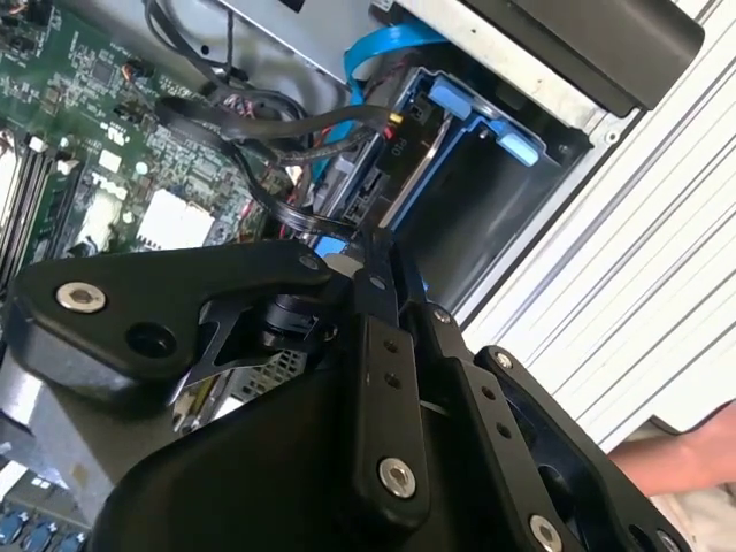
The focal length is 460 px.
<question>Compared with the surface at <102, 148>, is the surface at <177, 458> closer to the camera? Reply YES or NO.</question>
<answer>YES</answer>
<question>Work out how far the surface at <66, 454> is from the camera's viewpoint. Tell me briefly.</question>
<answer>6.7 centimetres.</answer>
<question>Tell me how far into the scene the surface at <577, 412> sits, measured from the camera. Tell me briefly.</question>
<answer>Approximately 40.9 centimetres.</answer>
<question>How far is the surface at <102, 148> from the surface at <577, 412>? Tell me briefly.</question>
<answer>I'd say 44.4 centimetres.</answer>
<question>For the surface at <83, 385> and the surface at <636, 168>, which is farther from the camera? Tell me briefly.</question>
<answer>The surface at <636, 168> lies farther out.</answer>
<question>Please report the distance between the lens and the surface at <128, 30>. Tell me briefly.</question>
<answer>It's roughly 30.1 centimetres from the lens.</answer>
